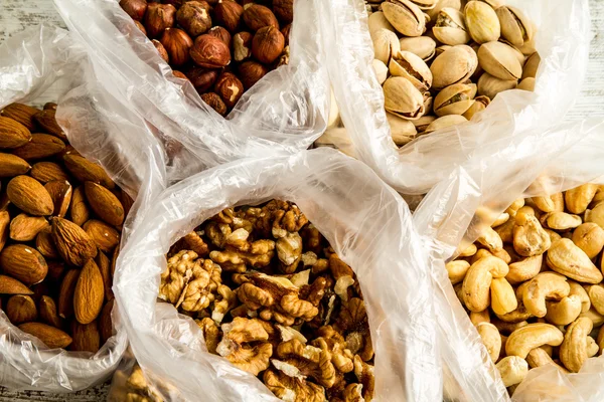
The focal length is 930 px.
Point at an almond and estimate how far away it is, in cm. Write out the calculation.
Position in the image: (89, 293)
Edge pixels: (85, 323), (93, 259)
Size in pixels = √((93 − 85)² + (323 − 259)²) = 64 px
True size ≈ 2.2 cm
Distance = focal length × true size / size in pixels = 930 × 2.2 / 64 = 32.0 cm
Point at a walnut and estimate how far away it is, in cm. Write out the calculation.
Position in the image: (246, 345)
Edge pixels: (229, 323), (265, 369)
Size in pixels = √((265 − 229)² + (369 − 323)²) = 58 px
True size ≈ 2.0 cm
Distance = focal length × true size / size in pixels = 930 × 2.0 / 58 = 32.1 cm
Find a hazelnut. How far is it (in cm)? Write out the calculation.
Position in the image: (210, 52)
Edge pixels: (193, 45), (230, 59)
Size in pixels = √((230 − 193)² + (59 − 45)²) = 40 px
True size ≈ 1.5 cm
Distance = focal length × true size / size in pixels = 930 × 1.5 / 40 = 34.9 cm
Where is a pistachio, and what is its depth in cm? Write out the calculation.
Position in the image: (453, 66)
Edge pixels: (432, 82), (474, 51)
Size in pixels = √((474 − 432)² + (82 − 51)²) = 52 px
True size ≈ 2.0 cm
Distance = focal length × true size / size in pixels = 930 × 2.0 / 52 = 35.8 cm
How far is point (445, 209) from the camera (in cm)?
32.6
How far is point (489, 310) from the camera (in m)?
0.34
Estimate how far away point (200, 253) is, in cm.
33.6
